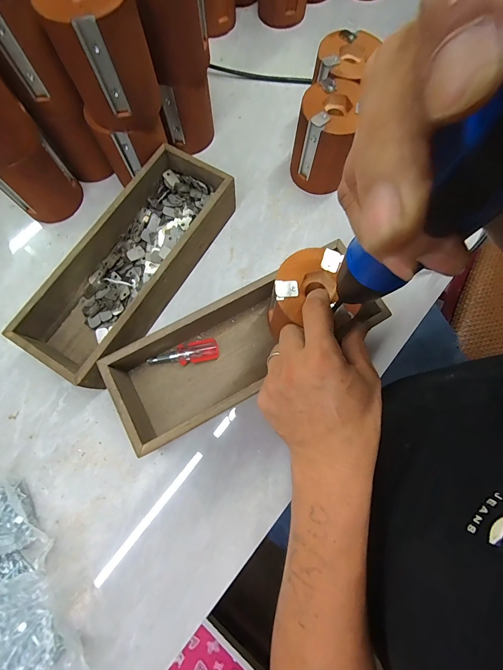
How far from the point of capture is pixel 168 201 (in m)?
0.389

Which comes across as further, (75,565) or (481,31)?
(75,565)

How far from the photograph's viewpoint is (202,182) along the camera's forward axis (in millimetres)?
379

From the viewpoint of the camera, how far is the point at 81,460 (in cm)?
34.2

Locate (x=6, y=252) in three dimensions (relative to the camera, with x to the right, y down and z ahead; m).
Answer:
(-0.326, -0.111, 0.402)

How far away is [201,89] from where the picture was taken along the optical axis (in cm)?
36.6

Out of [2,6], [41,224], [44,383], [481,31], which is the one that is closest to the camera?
[481,31]

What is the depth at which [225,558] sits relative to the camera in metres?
0.321

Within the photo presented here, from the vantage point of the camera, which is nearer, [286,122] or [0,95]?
[0,95]

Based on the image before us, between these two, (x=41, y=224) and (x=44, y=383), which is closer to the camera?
(x=44, y=383)

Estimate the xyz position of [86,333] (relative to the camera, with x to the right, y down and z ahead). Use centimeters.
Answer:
(-20.1, -0.2, 37.6)

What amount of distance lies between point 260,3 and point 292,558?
0.770 m

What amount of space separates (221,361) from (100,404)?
5.74 inches

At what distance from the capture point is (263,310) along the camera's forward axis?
0.374 meters

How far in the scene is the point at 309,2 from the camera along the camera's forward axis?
525mm

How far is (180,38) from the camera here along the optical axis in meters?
0.306

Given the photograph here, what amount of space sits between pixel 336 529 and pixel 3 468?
0.342m

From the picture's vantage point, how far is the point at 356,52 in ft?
1.189

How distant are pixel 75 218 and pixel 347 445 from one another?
0.433 meters

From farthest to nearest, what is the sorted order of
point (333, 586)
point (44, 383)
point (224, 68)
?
point (224, 68) → point (44, 383) → point (333, 586)

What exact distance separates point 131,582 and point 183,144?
0.522 meters

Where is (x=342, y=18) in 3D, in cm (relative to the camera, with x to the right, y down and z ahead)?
(15.8, -55.7, 52.5)

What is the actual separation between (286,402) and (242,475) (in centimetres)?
15.3
